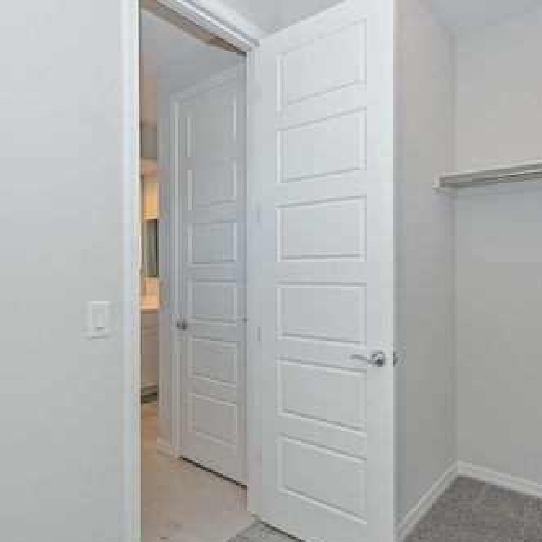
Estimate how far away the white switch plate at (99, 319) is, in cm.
145.4
